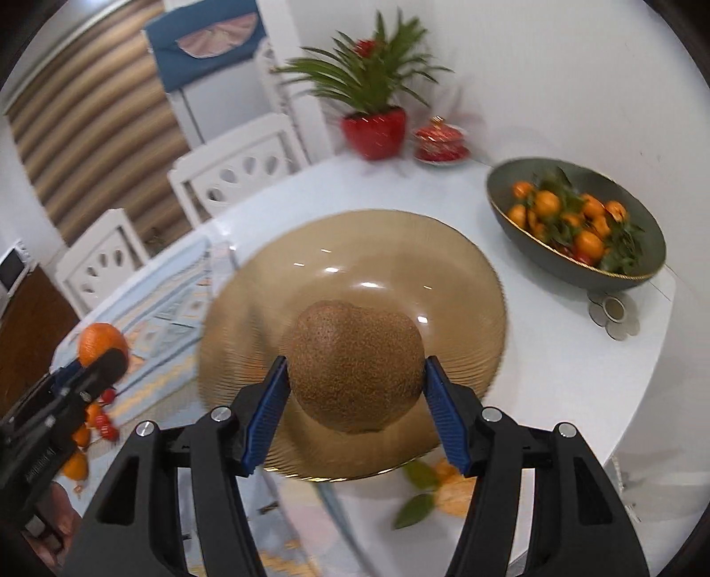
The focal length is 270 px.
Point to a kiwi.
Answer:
(355, 364)

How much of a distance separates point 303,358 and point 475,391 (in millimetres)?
120

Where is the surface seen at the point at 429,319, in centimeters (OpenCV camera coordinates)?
(7.3, 2.6, 26.2)

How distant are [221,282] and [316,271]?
0.535 feet

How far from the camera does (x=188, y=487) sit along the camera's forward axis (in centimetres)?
18.1

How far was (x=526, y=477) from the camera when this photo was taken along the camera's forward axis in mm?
149

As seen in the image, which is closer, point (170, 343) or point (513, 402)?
point (513, 402)

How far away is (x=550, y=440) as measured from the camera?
0.198 ft

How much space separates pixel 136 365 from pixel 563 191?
62.7 centimetres

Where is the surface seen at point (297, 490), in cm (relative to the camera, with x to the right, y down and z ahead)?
(-4.6, 15.7, 17.4)

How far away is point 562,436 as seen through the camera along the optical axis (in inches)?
2.25

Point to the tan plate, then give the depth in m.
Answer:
(461, 266), 0.241 m

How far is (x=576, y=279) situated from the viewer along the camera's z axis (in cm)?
20.4

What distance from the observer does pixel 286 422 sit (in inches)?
8.55

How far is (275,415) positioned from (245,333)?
0.658ft

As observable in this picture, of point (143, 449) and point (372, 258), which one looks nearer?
point (143, 449)

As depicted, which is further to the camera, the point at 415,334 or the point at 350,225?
the point at 350,225

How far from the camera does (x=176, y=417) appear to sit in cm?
23.9

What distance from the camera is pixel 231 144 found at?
0.605 metres
